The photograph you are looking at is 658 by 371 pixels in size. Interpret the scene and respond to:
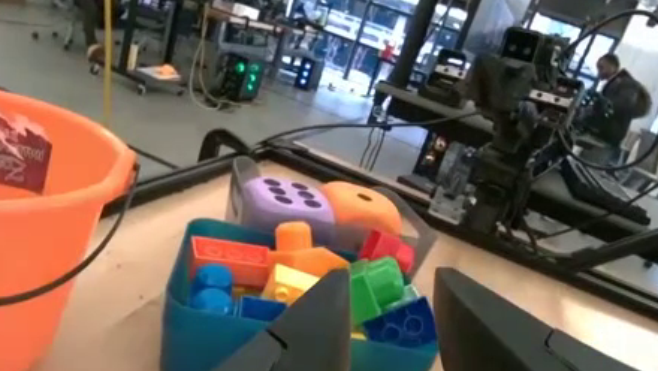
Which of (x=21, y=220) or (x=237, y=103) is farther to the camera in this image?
(x=237, y=103)

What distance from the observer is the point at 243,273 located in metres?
0.361

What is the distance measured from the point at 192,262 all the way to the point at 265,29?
496.2cm

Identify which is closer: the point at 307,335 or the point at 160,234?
the point at 307,335

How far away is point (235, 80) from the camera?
5.004m

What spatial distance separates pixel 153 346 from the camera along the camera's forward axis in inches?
13.13

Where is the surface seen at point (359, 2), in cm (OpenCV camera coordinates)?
(31.3, -185.8, 495.7)

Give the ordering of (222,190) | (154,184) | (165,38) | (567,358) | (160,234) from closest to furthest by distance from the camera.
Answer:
(567,358) → (160,234) → (154,184) → (222,190) → (165,38)

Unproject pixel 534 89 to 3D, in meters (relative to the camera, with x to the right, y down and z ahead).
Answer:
(0.237, -0.111, 0.553)

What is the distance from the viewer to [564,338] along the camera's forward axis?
0.069 meters

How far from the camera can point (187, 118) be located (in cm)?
396.1

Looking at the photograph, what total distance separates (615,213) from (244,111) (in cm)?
410.3

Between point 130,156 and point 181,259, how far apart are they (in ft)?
0.382

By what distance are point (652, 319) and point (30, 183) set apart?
2.580 ft

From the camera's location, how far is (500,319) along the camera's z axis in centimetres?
7.6

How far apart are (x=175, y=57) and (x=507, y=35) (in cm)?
465.0

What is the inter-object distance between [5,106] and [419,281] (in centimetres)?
43.0

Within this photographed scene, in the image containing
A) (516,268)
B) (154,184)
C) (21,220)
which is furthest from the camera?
(516,268)

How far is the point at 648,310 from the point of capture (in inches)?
27.16

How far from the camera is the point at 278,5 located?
4.986m

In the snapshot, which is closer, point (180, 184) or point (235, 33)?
point (180, 184)

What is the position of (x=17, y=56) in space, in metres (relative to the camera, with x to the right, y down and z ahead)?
(-2.556, -1.059, 4.046)

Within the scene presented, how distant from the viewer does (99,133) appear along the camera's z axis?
29.4 cm
